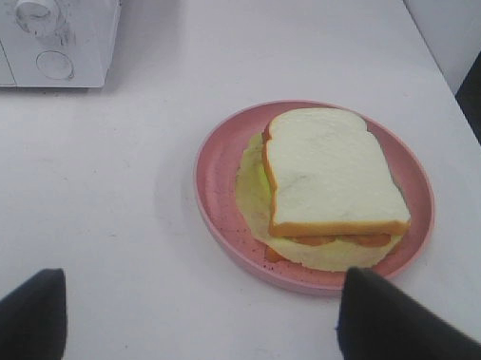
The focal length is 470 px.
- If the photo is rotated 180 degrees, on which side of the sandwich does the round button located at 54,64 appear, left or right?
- Right.
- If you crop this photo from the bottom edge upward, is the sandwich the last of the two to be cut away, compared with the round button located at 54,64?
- No.
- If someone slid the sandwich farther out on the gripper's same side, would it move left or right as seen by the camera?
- Right.
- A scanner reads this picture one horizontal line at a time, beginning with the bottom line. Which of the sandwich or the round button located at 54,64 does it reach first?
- The sandwich.
